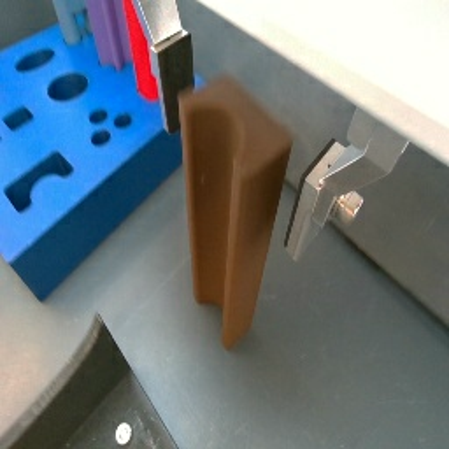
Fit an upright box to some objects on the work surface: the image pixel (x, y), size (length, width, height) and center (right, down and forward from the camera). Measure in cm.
- brown grooved block: [235, 155]; [4.6, 2.9, 15.1]; [0.1, 1.3, 17.6] cm

